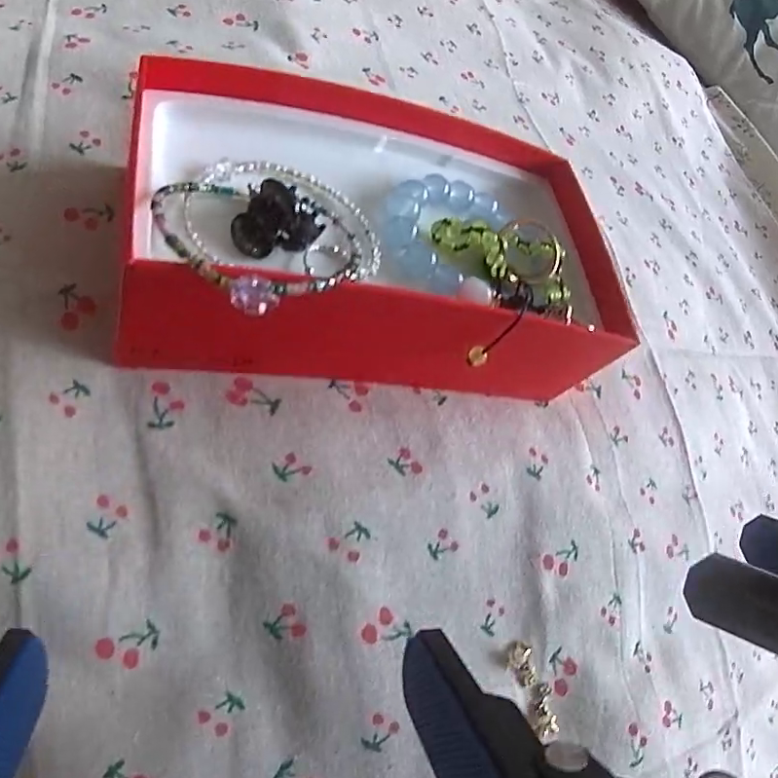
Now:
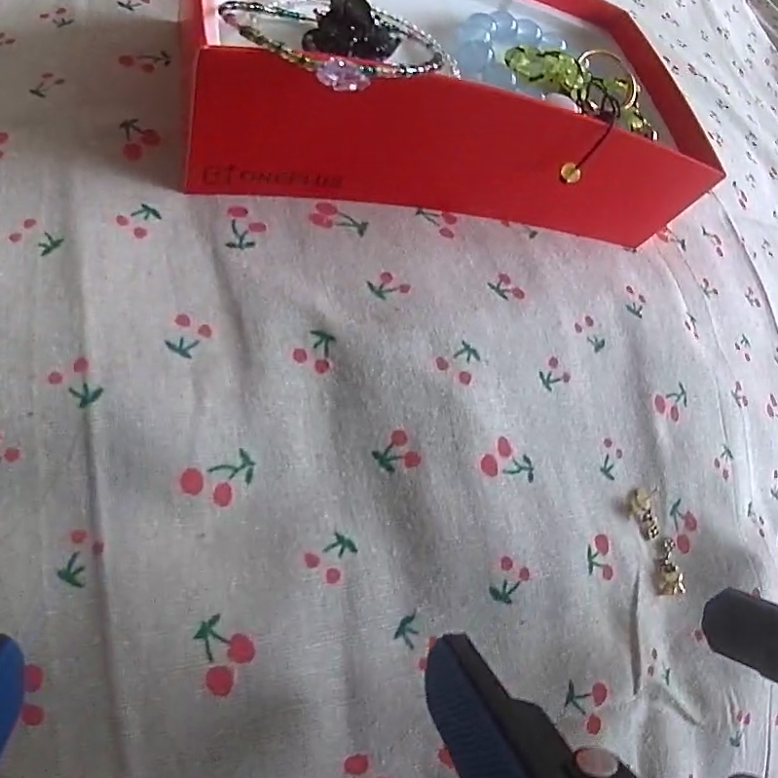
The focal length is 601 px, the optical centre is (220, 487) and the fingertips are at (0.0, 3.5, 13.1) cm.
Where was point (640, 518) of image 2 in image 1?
[517, 668]
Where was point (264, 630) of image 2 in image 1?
[161, 772]
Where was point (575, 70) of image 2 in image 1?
[497, 248]
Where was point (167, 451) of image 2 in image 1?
[85, 623]
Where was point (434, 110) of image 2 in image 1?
[344, 314]
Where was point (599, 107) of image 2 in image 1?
[517, 285]
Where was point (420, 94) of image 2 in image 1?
[330, 303]
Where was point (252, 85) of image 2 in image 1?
[173, 293]
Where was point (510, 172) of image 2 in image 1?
[420, 354]
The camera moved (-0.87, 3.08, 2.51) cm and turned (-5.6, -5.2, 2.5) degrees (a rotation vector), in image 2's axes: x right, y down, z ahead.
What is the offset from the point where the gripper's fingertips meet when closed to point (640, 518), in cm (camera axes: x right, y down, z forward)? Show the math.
Same point in image 1: (517, 668)
Lens distortion: too large to triangulate
Depth by eye: about 15.1 cm
Right of the camera: about 12.9 cm
Down from the camera: about 0.9 cm
From the fingertips = (right, down, depth) - fingertips = (12.9, 0.9, 15.1) - (0.0, 3.5, 13.1) = (12.9, -2.6, 2.0) cm
Between the fingers? no
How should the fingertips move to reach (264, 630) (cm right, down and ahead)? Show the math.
Same point in image 1: (161, 772)
Lens distortion: too large to triangulate
Depth by eye: about 13.1 cm
Right of the camera = (x - centre x) * depth / focal length = (264 - 220) * 13.1 / 601 = 1.0 cm
Down from the camera = (y - centre y) * depth / focal length = (630 - 487) * 13.1 / 601 = 3.1 cm
From the fingertips = (right, down, depth) - fingertips = (1.0, 3.1, 13.1) - (0.0, 3.5, 13.1) = (1.0, -0.4, 0.0) cm
Between the fingers? yes
